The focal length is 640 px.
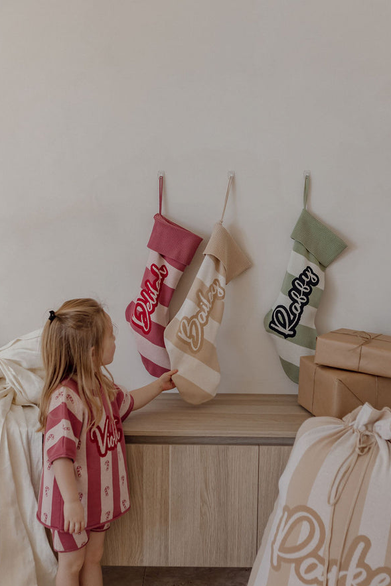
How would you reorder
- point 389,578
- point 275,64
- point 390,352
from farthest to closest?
point 275,64 > point 390,352 > point 389,578

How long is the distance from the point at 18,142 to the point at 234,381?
107cm

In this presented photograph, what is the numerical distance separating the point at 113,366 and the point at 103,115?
2.74 feet

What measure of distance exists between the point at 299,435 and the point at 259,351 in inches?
20.7

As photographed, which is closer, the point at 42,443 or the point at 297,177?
the point at 42,443

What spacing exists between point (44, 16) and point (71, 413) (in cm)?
127

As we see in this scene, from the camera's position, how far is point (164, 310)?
2.08 m

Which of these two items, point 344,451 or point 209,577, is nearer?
point 344,451

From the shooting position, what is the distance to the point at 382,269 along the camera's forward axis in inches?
83.5

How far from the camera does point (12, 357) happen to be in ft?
6.48

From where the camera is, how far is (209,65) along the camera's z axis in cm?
206

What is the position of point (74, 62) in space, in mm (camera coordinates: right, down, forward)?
(-389, -742, 2075)

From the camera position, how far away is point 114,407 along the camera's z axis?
1.77m

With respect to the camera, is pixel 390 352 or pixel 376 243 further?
pixel 376 243

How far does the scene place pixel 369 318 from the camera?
7.01 ft

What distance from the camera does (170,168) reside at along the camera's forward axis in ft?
6.89

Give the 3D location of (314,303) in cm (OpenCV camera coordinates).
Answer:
(39, 3, 208)

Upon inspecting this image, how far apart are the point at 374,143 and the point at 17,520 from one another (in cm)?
157

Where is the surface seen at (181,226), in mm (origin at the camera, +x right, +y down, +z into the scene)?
(-46, -218, 2107)

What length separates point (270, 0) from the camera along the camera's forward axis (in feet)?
6.68

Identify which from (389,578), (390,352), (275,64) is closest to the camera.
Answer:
(389,578)

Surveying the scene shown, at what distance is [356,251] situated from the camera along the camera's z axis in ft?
6.95

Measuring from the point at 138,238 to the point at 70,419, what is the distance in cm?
72
